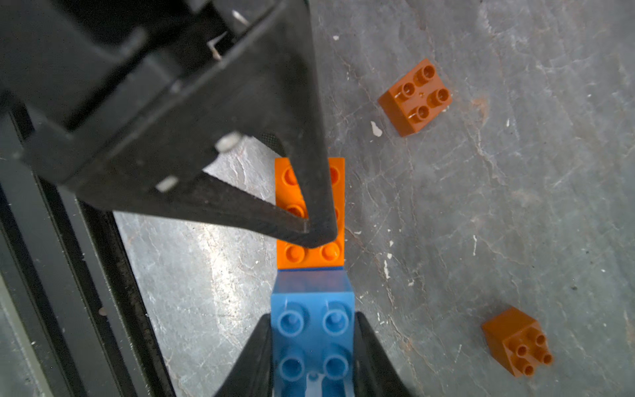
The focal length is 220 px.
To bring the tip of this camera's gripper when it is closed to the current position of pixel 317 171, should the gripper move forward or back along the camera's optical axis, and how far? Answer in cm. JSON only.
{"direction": "back", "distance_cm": 3.1}

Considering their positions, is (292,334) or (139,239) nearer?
(292,334)

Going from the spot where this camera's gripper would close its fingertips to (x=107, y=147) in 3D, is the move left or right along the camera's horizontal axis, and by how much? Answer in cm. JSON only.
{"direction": "left", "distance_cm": 4.2}

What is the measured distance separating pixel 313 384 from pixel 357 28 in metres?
0.19

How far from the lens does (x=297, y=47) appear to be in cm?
3.8

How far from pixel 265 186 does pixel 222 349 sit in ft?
0.38

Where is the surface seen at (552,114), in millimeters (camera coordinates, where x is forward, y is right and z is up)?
(174, 189, 61)

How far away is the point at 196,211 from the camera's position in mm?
68

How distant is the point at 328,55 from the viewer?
0.502 feet

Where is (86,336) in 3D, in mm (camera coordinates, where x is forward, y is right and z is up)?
(151, -152, -88)

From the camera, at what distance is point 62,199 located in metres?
0.14

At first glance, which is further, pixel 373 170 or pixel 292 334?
pixel 373 170

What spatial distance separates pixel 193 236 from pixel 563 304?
0.999 ft

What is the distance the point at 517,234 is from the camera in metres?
0.18

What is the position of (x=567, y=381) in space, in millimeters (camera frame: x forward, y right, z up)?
(197, 227, -152)

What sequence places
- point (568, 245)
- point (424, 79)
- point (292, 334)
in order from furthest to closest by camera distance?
1. point (568, 245)
2. point (424, 79)
3. point (292, 334)

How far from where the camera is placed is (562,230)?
0.18 m

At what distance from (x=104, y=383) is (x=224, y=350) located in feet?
0.27

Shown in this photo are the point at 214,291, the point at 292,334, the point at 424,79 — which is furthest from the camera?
the point at 214,291

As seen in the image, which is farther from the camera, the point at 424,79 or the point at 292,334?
the point at 424,79

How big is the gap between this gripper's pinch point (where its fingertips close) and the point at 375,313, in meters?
0.10

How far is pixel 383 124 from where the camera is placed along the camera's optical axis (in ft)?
0.53

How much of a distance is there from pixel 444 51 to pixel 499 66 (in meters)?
0.04

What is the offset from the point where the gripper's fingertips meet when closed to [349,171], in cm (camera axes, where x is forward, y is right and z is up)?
(6.6, 2.7, 6.9)

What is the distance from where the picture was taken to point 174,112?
0.04 m

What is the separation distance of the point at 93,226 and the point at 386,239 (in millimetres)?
203

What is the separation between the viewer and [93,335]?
151 mm
